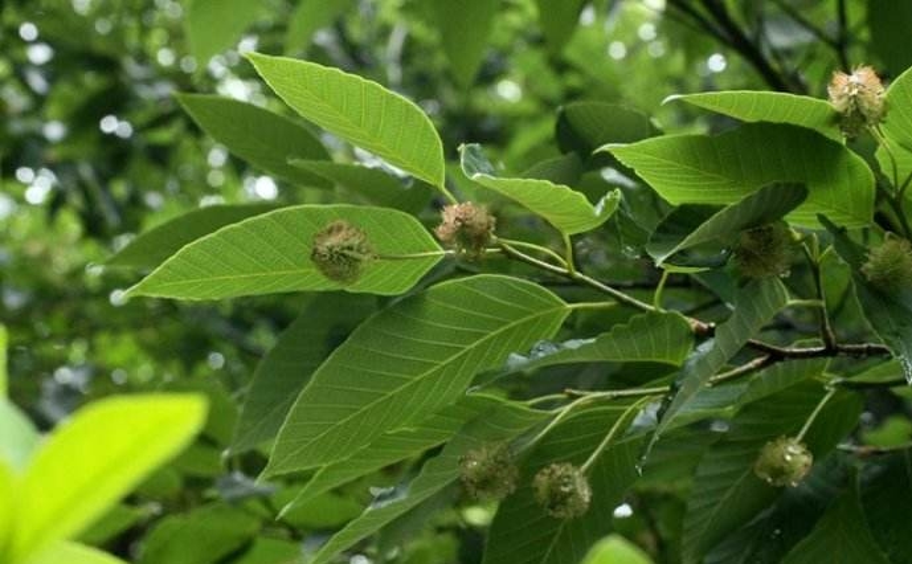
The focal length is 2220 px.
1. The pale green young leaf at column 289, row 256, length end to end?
96 millimeters
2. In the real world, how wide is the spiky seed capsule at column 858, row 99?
16 millimeters
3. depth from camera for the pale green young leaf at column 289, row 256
696 millimeters
